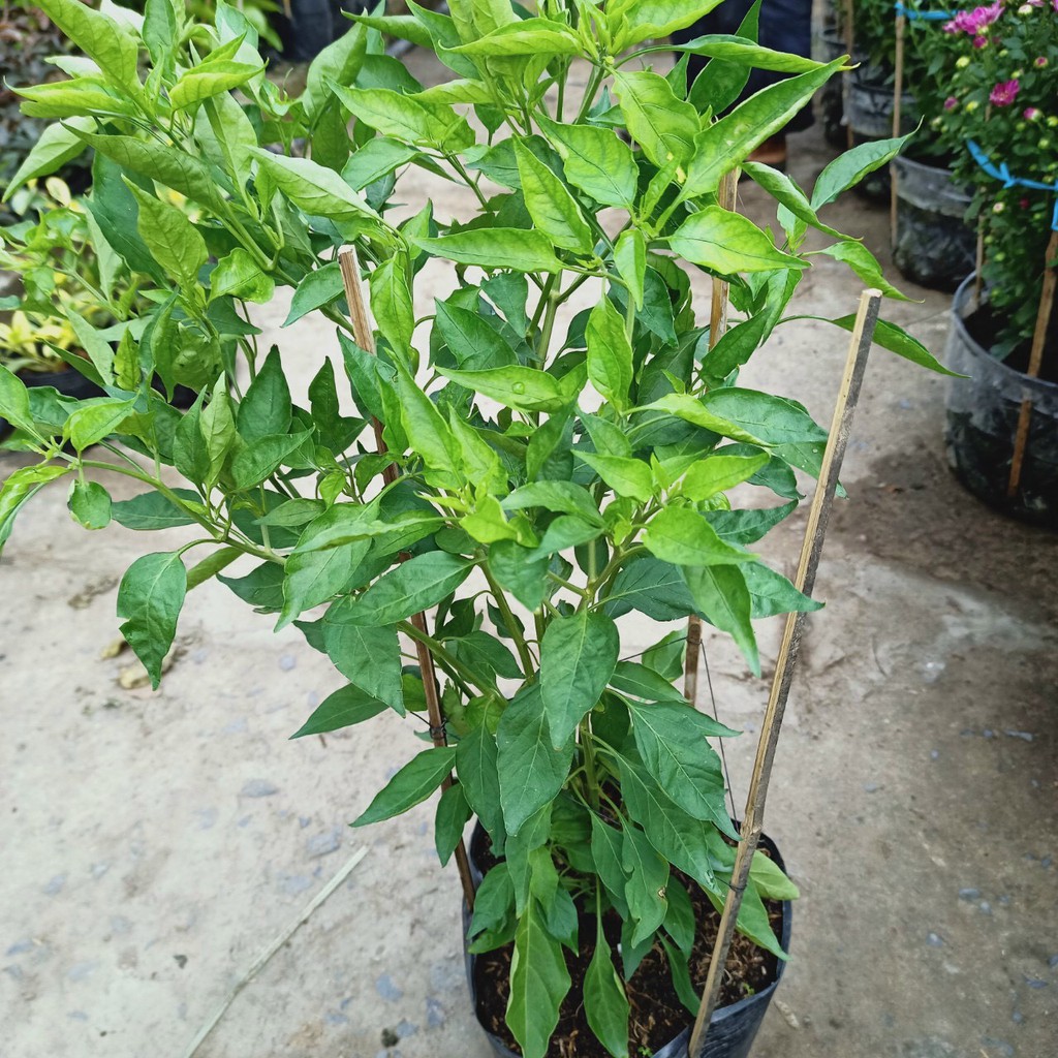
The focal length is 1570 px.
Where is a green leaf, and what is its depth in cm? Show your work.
Location: (750, 128)
Opposite edges: (680, 193), (843, 56)
Size in the image = √((843 - 680)² + (193 - 56)²) = 213 px
Real size ≈ 11.8 cm
Depth = focal length · real size / size in the image = 1570 · 11.8 / 213 = 87.0 cm
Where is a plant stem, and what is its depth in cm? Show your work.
Location: (511, 624)
Opposite edges: (485, 563), (533, 678)
Size in the image = √((533 - 485)² + (678 - 563)²) = 125 px
Real size ≈ 8.8 cm
Depth = focal length · real size / size in the image = 1570 · 8.8 / 125 = 110.5 cm
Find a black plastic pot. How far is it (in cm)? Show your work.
Location: (931, 226)
Opposite edges: (918, 162), (944, 289)
Size in the image = √((944 - 918)² + (289 - 162)²) = 130 px
Real size ≈ 20.4 cm
Depth = focal length · real size / size in the image = 1570 · 20.4 / 130 = 246.4 cm
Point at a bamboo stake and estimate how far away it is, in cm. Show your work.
Location: (391, 474)
Opposite edges: (348, 252), (470, 908)
Size in the image = √((470 - 348)² + (908 - 252)²) = 667 px
Real size ≈ 41.8 cm
Depth = focal length · real size / size in the image = 1570 · 41.8 / 667 = 98.4 cm
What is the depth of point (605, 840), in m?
1.129
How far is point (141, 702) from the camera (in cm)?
186.7
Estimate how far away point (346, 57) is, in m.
0.987
